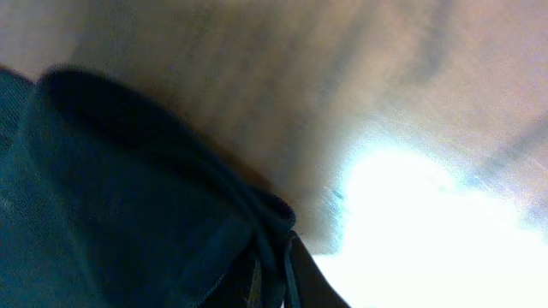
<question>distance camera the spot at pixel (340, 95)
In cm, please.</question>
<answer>8.3 cm</answer>
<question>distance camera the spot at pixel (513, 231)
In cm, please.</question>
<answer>9.3 cm</answer>
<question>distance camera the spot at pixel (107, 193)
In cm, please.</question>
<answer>9.4 cm</answer>
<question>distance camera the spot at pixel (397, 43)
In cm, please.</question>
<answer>7.9 cm</answer>
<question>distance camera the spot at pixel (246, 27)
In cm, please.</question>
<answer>7.9 cm</answer>
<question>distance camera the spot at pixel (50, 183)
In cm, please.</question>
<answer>9.3 cm</answer>
